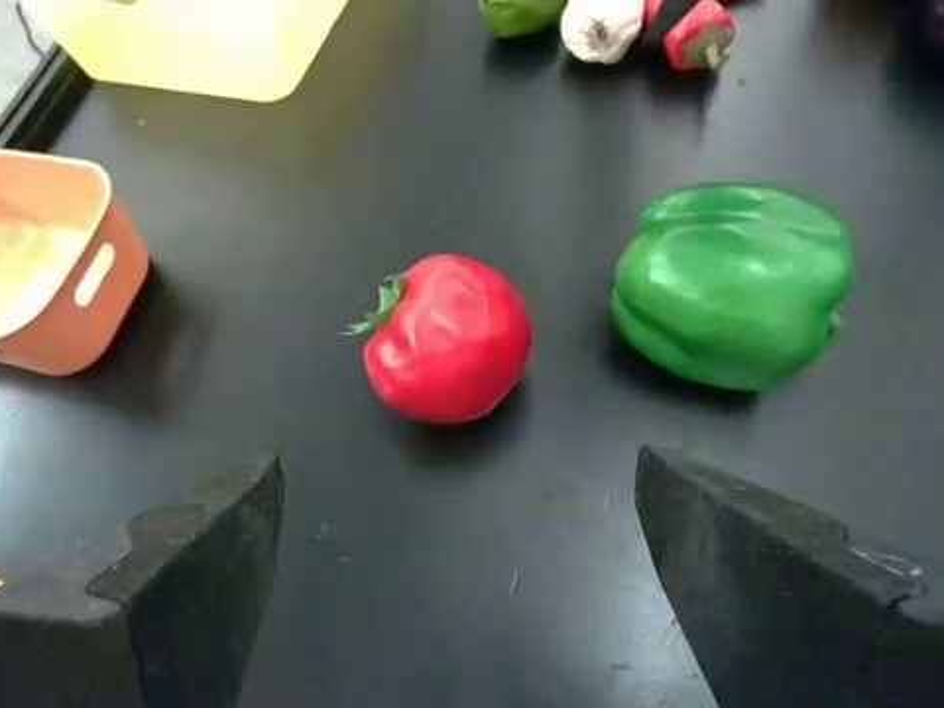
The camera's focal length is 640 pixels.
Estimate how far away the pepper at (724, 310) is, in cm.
24.0
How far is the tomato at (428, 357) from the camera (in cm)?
25.2
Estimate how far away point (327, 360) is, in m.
0.312
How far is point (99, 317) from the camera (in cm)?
31.6
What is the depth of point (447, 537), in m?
0.265
